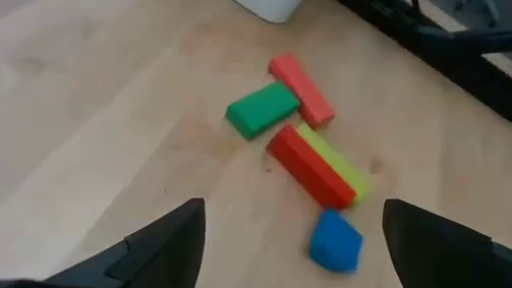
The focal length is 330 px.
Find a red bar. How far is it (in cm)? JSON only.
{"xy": [308, 167], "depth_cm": 24.8}
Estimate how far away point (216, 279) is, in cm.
20.2
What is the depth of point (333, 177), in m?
0.248
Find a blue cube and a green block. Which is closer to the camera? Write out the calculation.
Blue cube: pixel (334, 242), depth ≈ 22.8 cm
Green block: pixel (261, 110), depth ≈ 26.6 cm
Depths: 22.8 < 26.6
Closer: blue cube
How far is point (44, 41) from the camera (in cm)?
23.3
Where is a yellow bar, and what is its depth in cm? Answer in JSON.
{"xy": [339, 164], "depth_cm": 26.5}
